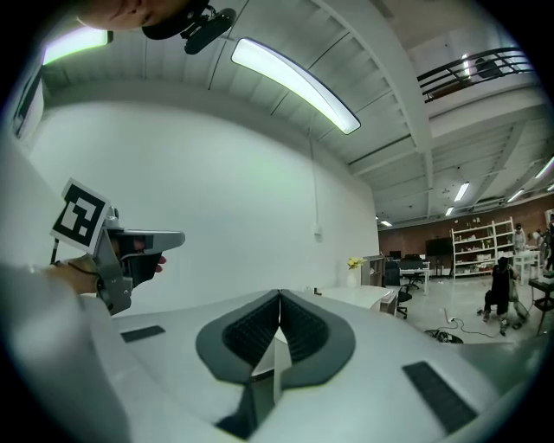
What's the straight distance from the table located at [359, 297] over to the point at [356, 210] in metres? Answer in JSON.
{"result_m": 1.40}
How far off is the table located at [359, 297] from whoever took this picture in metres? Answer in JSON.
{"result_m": 0.88}
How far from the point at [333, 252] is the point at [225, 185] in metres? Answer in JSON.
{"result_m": 1.26}
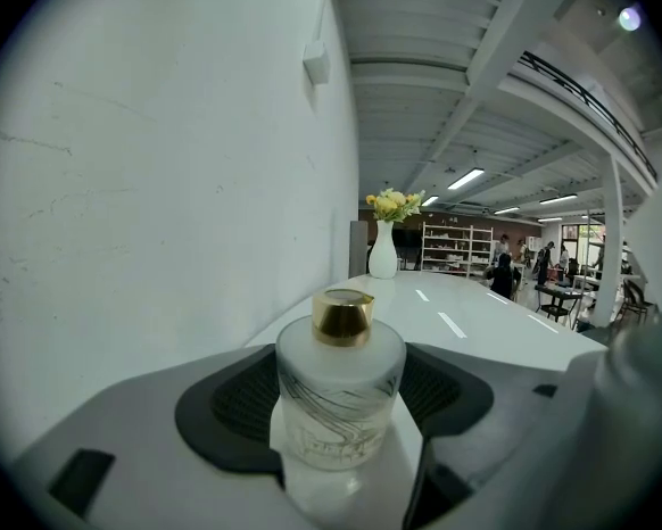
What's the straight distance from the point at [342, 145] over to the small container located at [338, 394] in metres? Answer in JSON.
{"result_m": 1.05}
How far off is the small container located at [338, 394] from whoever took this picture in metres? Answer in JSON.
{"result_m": 0.06}
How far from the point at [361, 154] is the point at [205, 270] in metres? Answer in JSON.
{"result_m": 3.63}
